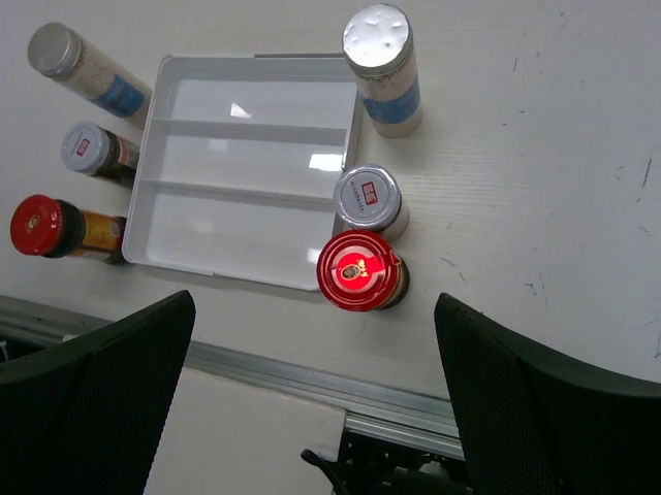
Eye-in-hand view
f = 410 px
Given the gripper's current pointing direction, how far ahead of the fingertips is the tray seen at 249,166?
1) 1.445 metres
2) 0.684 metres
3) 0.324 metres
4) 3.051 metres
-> 3
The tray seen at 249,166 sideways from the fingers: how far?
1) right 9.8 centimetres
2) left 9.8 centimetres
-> 2
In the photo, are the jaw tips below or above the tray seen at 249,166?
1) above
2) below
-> 2
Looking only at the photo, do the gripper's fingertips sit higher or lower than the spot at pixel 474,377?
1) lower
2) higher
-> 2
